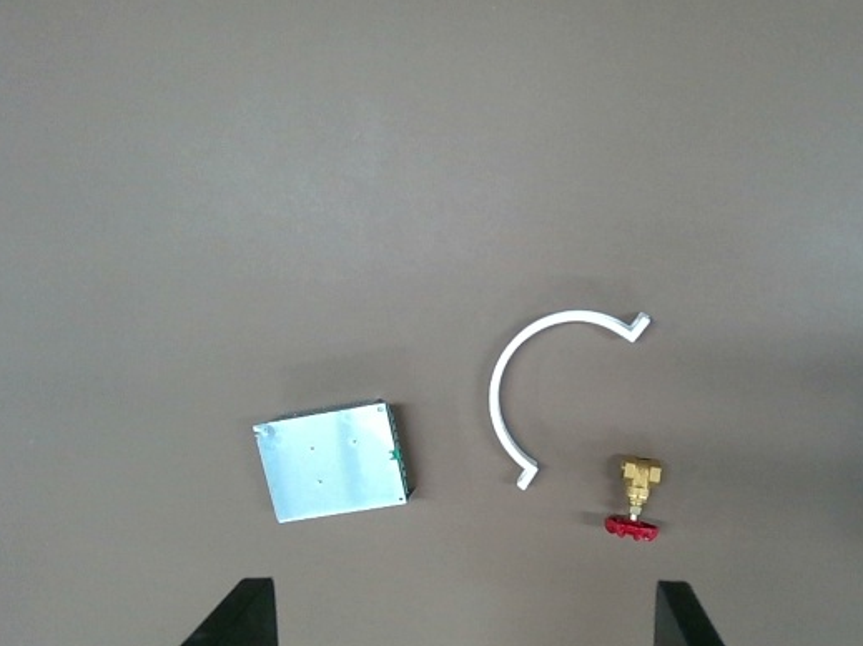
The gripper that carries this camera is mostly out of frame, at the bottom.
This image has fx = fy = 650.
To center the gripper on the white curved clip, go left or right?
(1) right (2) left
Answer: (1)
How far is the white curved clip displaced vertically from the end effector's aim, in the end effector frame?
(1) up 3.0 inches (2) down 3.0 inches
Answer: (1)
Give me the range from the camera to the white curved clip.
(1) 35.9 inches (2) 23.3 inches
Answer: (2)
